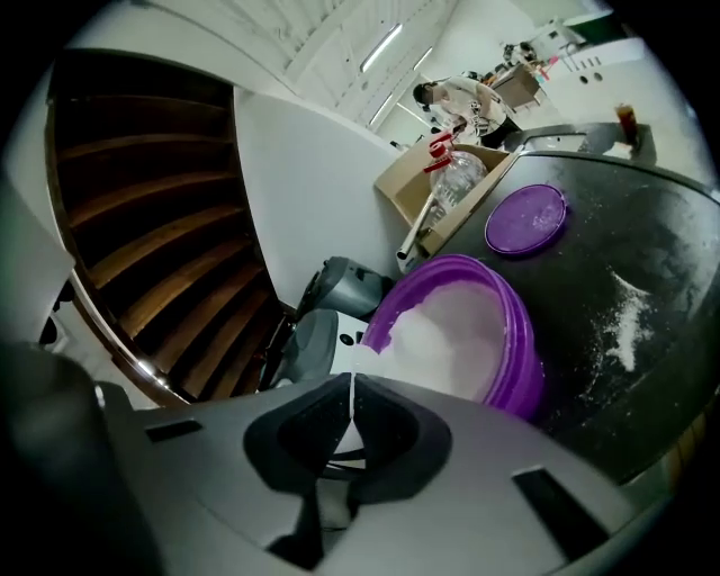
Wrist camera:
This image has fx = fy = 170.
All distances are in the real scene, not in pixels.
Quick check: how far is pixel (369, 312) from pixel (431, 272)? That's roughly 878 mm.
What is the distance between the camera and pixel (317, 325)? The camera is 551 mm from pixel (317, 325).
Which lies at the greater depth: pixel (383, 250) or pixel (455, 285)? I'd go with pixel (383, 250).
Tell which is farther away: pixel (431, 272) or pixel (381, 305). That's pixel (381, 305).
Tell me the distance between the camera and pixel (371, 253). Maybe 1429 mm.
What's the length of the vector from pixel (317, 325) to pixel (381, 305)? Around 389 mm.
